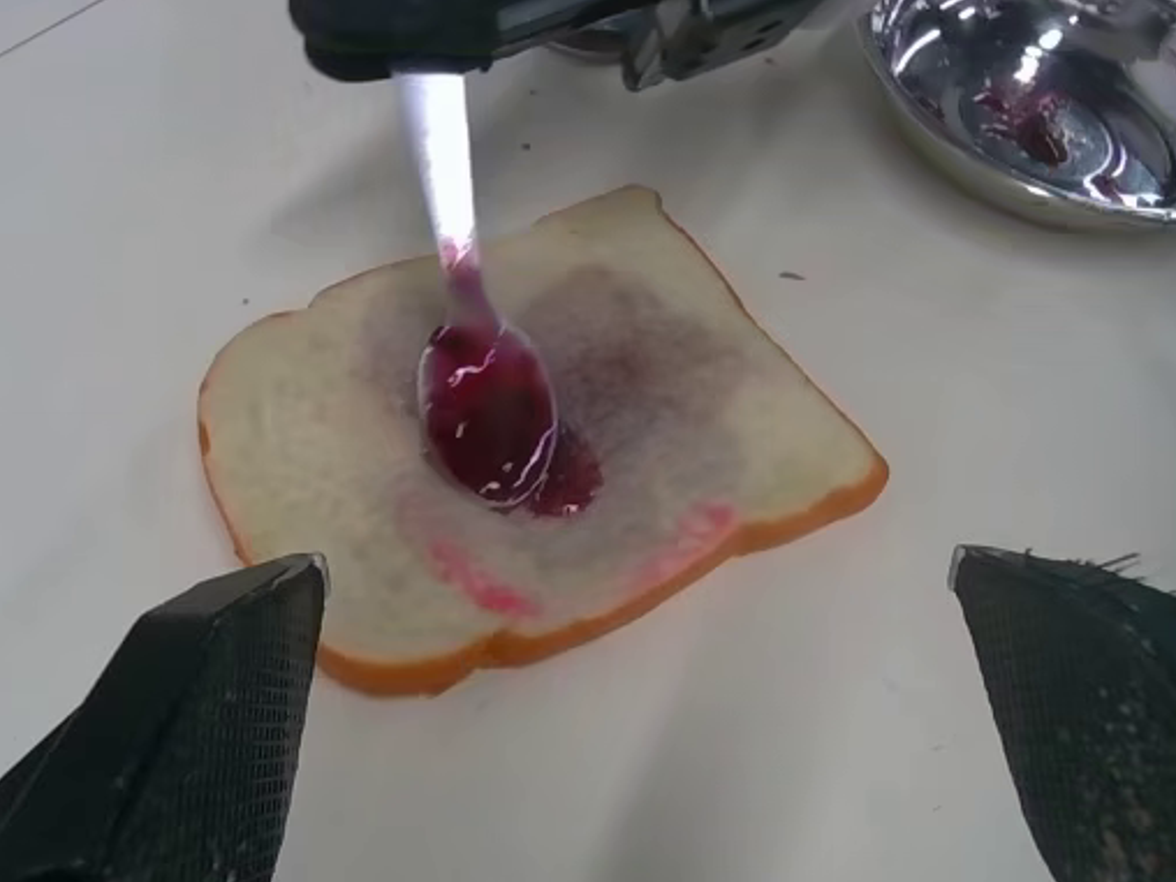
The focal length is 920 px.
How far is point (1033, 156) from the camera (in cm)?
28.8
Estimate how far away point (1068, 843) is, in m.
0.081
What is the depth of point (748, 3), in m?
0.184
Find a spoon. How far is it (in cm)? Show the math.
Position in the image: (487, 401)
Opposite edges: (443, 76), (501, 507)
Size in pixels = √((501 − 443)² + (507 − 76)²) = 435 px
Real size ≈ 8.4 cm
Depth = focal length × real size / size in pixels = 920 × 8.4 / 435 = 17.8 cm
